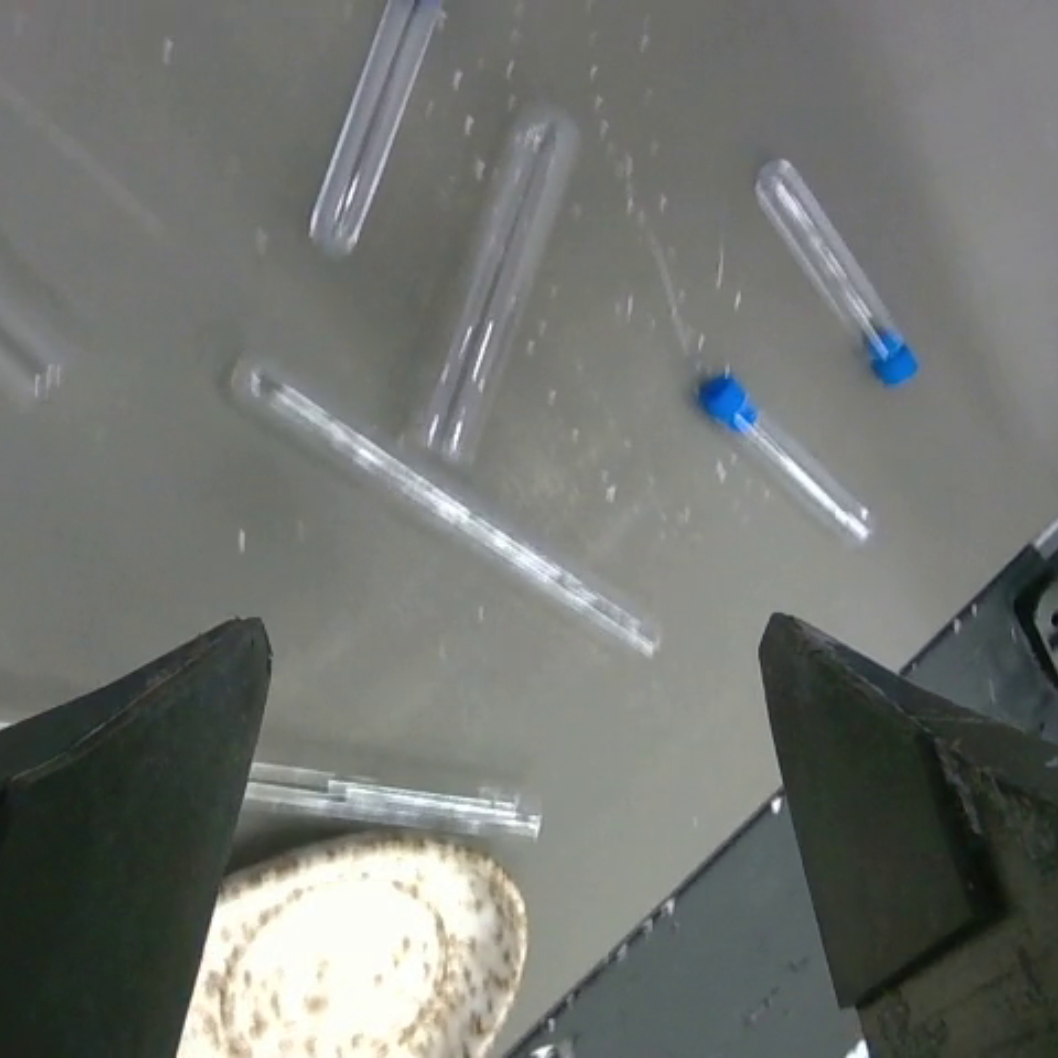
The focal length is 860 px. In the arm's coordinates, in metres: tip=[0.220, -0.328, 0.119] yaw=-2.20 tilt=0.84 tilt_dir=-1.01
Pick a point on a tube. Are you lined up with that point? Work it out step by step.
Tube: pixel (790, 203)
Spot straight below the gripper: (375, 563)
Error right in the picture ≈ 0.138 m
Error up in the picture ≈ 0.110 m
Picture right, in the arm's axes = (cos(yaw), sin(yaw)) = (cos(-2.20), sin(-2.20)) = (-0.589, -0.808)
Picture up, in the arm's axes = (-sin(yaw), cos(yaw)) = (0.808, -0.589)
Move = error right × picture right + error up × picture up = 0.138 × (-0.589, -0.808) + 0.110 × (0.808, -0.589) = (0.008, -0.176) m
Target = tip + move = (0.220, -0.328) + (0.008, -0.176) = (0.228, -0.504) m
Length of the move = √(0.008² + (-0.176)²) = 0.176 m
Lined up (within 0.02 m)? 0.176 ≥ 0.02, so no
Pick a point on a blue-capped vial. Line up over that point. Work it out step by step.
Blue-capped vial: pixel (726, 402)
Spot straight below the gripper: (375, 563)
Error right in the picture ≈ 0.109 m
Error up in the picture ≈ 0.045 m
Picture right, in the arm's axes = (cos(yaw), sin(yaw)) = (cos(-2.20), sin(-2.20)) = (-0.589, -0.808)
Picture up, in the arm's axes = (-sin(yaw), cos(yaw)) = (0.808, -0.589)
Move = error right × picture right + error up × picture up = 0.109 × (-0.589, -0.808) + 0.045 × (0.808, -0.589) = (-0.028, -0.115) m
Target = tip + move = (0.220, -0.328) + (-0.028, -0.115) = (0.192, -0.443) m
Length of the move = √((-0.028)² + (-0.115)²) = 0.118 m
Lined up before moving (within 0.02 m)? 0.118 ≥ 0.02, so no
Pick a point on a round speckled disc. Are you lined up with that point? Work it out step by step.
Round speckled disc: pixel (373, 946)
Spot straight below the gripper: (375, 563)
Error right in the picture ≈ -0.005 m
Error up in the picture ≈ -0.116 m
Picture right, in the arm's axes = (cos(yaw), sin(yaw)) = (cos(-2.20), sin(-2.20)) = (-0.589, -0.808)
Picture up, in the arm's axes = (-sin(yaw), cos(yaw)) = (0.808, -0.589)
Move = error right × picture right + error up × picture up = -0.005 × (-0.589, -0.808) + (-0.116) × (0.808, -0.589) = (-0.091, 0.072) m
Target = tip + move = (0.220, -0.328) + (-0.091, 0.072) = (0.129, -0.256) m
Length of the move = √((-0.091)² + 0.072²) = 0.116 m
Lined up (within 0.02 m)? 0.116 ≥ 0.02, so no
